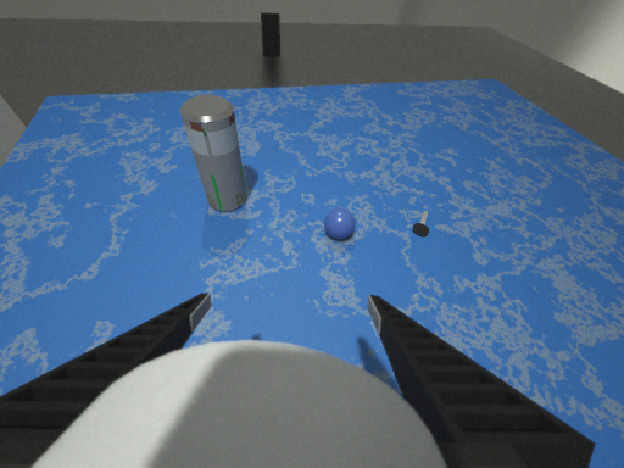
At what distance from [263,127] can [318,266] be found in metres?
0.31

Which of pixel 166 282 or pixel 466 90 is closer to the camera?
pixel 166 282

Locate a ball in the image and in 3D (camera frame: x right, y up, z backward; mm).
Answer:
(339, 222), at (33, 14, -325)

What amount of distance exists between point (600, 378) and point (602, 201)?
0.33m

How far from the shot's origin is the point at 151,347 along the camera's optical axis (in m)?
0.10

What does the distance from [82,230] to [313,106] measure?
456mm

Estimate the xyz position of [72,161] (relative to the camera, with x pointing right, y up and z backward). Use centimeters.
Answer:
(-35.8, 10.8, -40.4)

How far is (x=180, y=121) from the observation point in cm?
49.5

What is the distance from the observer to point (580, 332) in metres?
0.30

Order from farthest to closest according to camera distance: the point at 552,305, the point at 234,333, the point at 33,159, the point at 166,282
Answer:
1. the point at 33,159
2. the point at 552,305
3. the point at 166,282
4. the point at 234,333

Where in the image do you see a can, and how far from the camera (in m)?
(216,149), 0.290 m

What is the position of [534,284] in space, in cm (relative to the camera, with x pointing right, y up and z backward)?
(27.5, -6.2, -33.4)

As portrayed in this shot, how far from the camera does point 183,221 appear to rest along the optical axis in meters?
0.35

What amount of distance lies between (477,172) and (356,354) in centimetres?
39.0

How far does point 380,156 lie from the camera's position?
477 millimetres

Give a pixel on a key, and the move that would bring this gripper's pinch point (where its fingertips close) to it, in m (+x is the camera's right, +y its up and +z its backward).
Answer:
(421, 227), offset (0.163, 0.046, -0.227)

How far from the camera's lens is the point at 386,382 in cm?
25.2

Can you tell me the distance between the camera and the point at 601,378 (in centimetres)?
27.0

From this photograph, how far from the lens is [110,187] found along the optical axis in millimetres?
378
